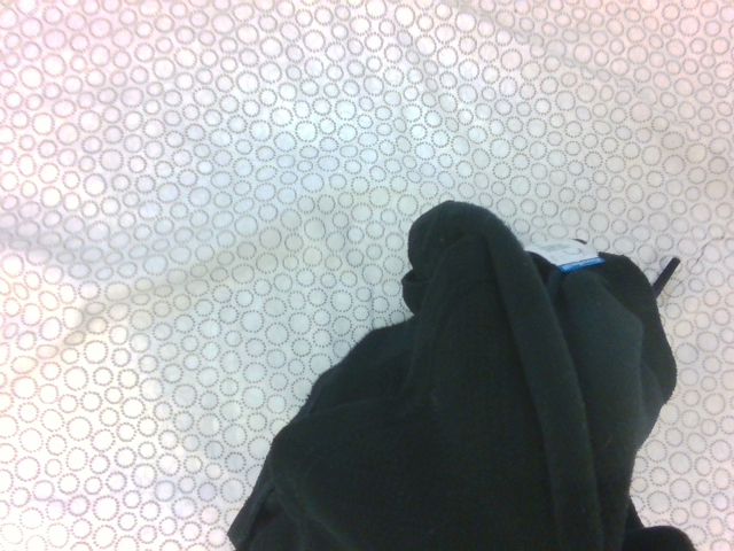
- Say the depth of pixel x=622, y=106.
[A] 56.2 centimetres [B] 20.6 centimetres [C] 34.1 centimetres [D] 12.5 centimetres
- [A] 56.2 centimetres
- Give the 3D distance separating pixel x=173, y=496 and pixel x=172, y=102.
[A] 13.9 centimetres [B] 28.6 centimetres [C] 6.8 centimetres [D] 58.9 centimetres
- [B] 28.6 centimetres
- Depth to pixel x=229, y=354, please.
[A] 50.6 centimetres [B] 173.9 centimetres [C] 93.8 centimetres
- [A] 50.6 centimetres
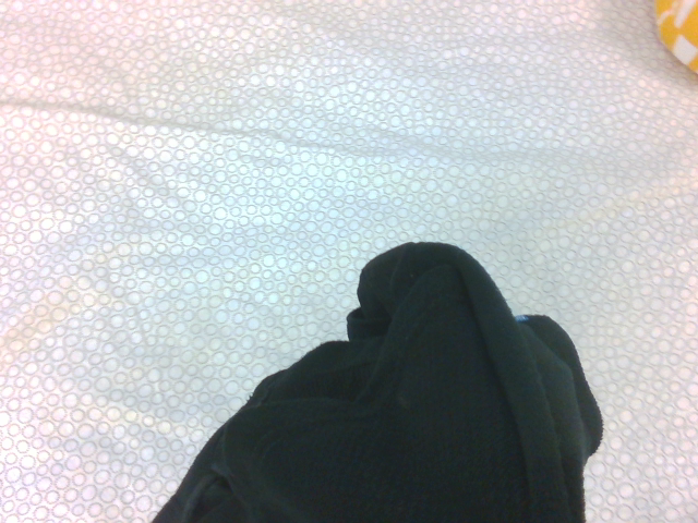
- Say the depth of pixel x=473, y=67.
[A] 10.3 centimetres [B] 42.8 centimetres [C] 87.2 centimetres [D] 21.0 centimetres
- [C] 87.2 centimetres
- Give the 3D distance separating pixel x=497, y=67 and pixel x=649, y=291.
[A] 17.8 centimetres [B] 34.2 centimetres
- [B] 34.2 centimetres
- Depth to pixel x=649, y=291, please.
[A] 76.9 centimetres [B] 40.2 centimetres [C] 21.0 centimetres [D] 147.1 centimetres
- [A] 76.9 centimetres
